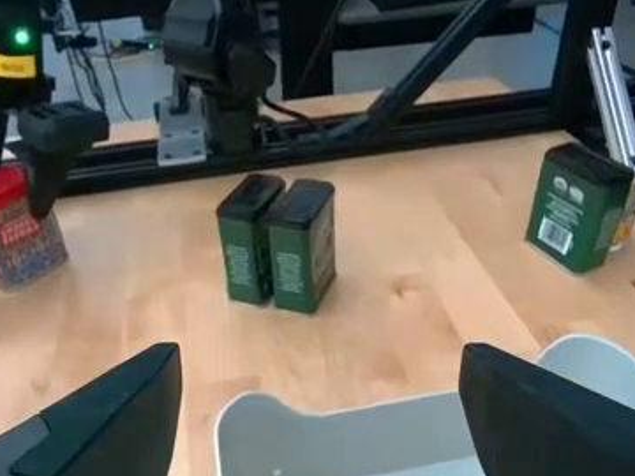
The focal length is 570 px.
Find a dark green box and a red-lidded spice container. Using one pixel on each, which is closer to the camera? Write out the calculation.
Dark green box: pixel (582, 182), depth: about 39.9 cm
Red-lidded spice container: pixel (18, 247), depth: about 45.9 cm
Depths: 39.9 < 45.9
Answer: dark green box
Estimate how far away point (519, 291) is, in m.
0.421
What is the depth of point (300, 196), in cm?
39.5
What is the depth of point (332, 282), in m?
0.446
